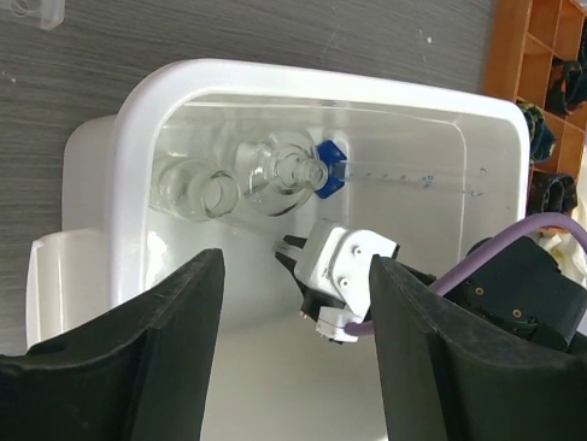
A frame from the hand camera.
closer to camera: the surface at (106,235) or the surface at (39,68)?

the surface at (106,235)

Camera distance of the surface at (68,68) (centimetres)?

around 31.5 centimetres

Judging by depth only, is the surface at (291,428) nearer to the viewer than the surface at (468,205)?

yes

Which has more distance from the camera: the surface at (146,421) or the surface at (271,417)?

the surface at (271,417)

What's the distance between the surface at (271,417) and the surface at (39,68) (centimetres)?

around 27.6 centimetres

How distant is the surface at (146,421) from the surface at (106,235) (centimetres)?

around 11.6 centimetres

